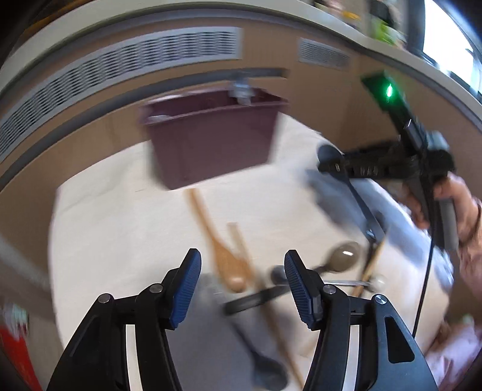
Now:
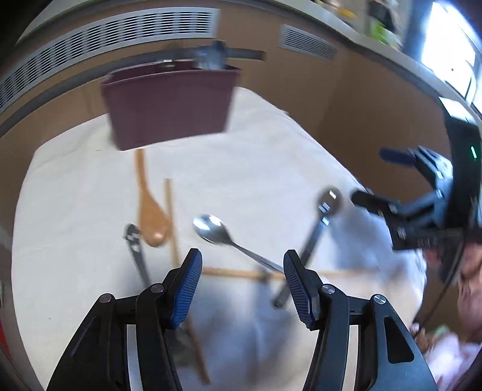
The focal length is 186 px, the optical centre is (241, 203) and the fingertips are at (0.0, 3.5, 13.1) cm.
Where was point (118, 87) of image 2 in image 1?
[164, 126]
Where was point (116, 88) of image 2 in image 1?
[162, 127]
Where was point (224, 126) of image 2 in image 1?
[268, 157]
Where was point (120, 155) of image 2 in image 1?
[170, 195]
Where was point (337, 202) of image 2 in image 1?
[382, 226]
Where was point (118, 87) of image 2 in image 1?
[163, 127]
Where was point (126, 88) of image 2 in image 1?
[173, 127]
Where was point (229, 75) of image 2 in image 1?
[273, 108]
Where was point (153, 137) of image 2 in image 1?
[203, 175]
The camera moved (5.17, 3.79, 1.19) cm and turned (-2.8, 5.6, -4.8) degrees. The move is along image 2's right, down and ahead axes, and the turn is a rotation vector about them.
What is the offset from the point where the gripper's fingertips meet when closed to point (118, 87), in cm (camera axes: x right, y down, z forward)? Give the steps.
Same point in image 1: (164, 126)
Lens distortion: too large to triangulate
Depth ≈ 14.6 cm
Right of the camera ≈ -14.2 cm
Down from the camera ≈ -13.3 cm
From the fingertips = (right, down, depth) − fingertips = (-14.2, -13.3, 14.6) − (0.0, 3.5, 13.1) = (-14.2, -16.8, 1.5) cm
Between the fingers? no
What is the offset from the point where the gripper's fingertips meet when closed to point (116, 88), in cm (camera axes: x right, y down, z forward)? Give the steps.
Same point in image 1: (162, 127)
Lens distortion: too large to triangulate
Depth ≈ 14.6 cm
Right of the camera ≈ -14.4 cm
Down from the camera ≈ -13.3 cm
From the fingertips = (right, down, depth) − fingertips = (-14.4, -13.3, 14.6) − (0.0, 3.5, 13.1) = (-14.4, -16.8, 1.5) cm
Between the fingers? no
